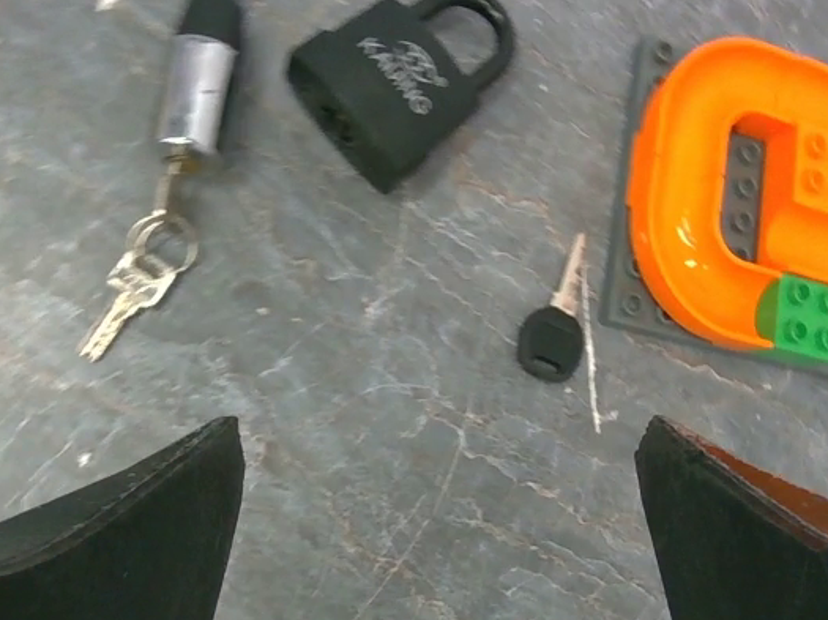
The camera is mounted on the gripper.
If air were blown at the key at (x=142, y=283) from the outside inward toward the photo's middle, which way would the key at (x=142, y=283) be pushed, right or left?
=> right
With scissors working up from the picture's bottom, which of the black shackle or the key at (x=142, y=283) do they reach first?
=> the key
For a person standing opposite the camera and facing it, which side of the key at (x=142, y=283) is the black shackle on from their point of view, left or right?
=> left
